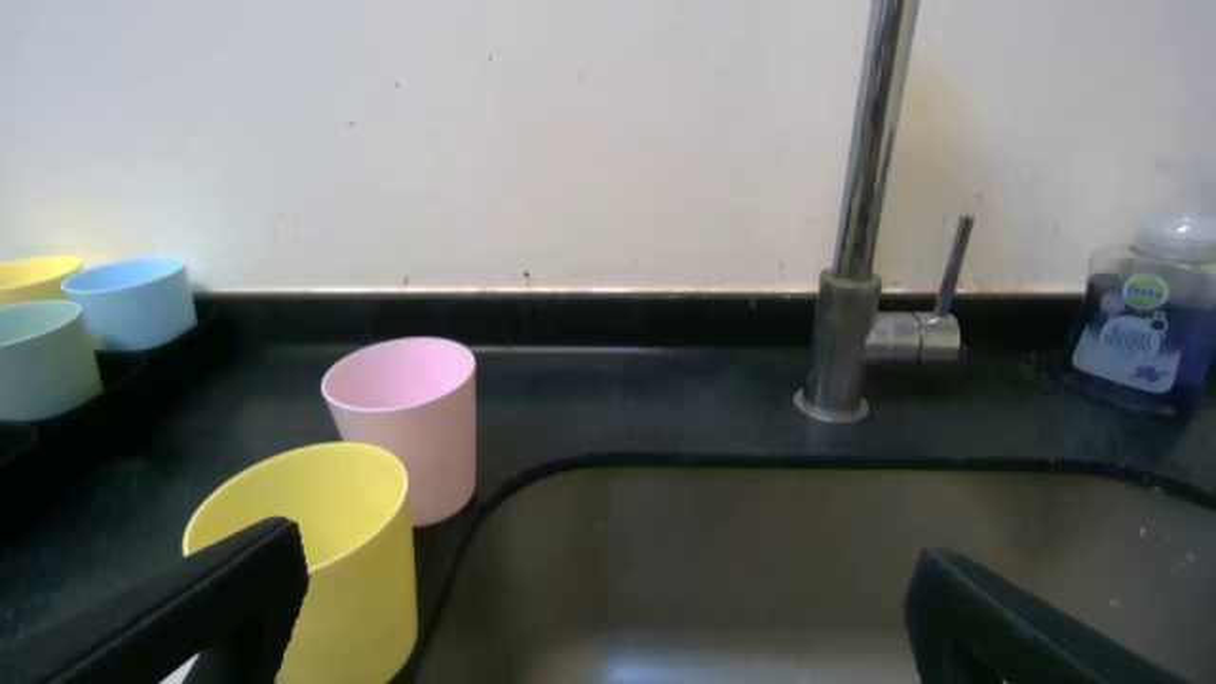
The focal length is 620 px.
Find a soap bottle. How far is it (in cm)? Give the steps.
Pixel: (1150, 314)
Opposite edges: (1140, 232), (1140, 409)
Span in the image = 409 - 232 = 177 px
Physical span: about 12.2 cm
Distance = focal length * physical span / span in the image = 620 * 12.2 / 177 = 42.7 cm
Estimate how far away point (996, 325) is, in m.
0.50
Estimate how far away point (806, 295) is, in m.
0.50
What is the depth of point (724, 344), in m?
0.51
